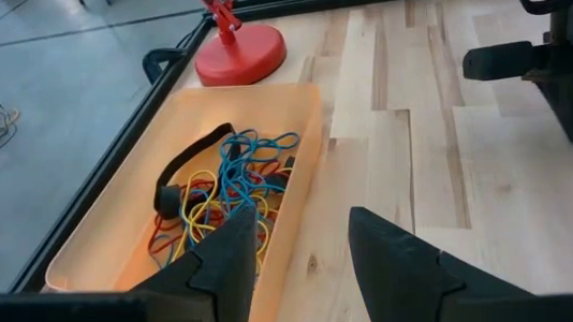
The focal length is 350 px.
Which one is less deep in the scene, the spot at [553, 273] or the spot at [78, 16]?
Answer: the spot at [553, 273]
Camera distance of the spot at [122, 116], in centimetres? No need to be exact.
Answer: 215 cm
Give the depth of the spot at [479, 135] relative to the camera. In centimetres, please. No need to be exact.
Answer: 35 cm
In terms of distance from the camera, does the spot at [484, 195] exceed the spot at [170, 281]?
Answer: yep
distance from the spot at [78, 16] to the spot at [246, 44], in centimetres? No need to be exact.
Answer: 407 cm
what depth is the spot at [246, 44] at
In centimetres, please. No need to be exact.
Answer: 54 cm
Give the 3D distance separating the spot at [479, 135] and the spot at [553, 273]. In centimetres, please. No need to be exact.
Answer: 14 cm
